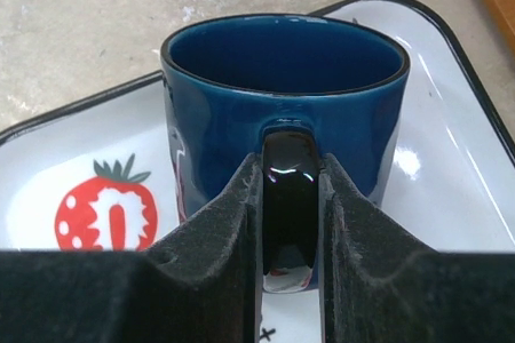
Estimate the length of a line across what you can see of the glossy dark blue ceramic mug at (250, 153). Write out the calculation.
True span ≈ 7.7 cm
Edge pixels: (171, 153), (391, 153)
Apparent span = 391 - 171 = 220 px
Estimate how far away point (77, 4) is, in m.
0.260
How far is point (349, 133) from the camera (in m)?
0.156
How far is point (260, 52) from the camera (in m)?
0.208
